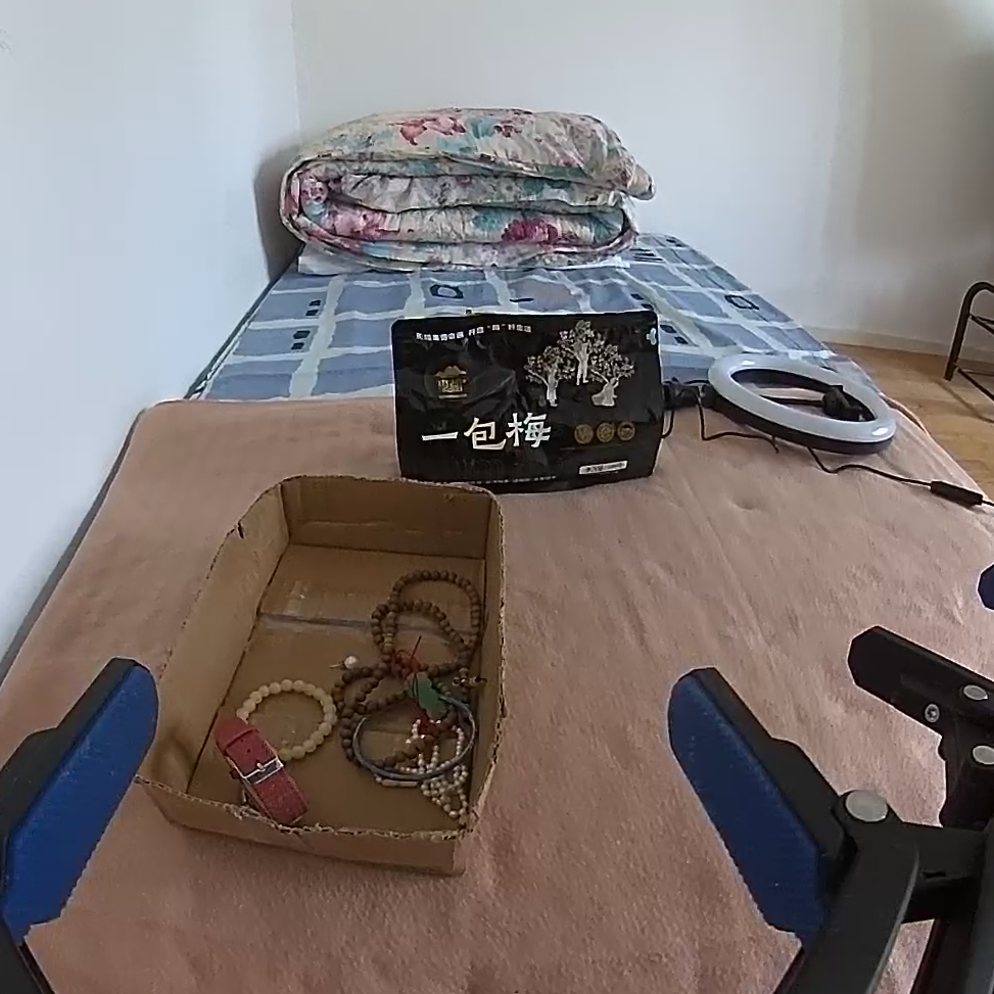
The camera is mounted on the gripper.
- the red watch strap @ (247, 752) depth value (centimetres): 27
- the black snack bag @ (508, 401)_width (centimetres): 15
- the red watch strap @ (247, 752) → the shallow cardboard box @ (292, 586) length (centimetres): 18
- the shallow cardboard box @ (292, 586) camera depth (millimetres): 443
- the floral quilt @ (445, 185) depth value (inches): 44
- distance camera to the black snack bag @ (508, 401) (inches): 21
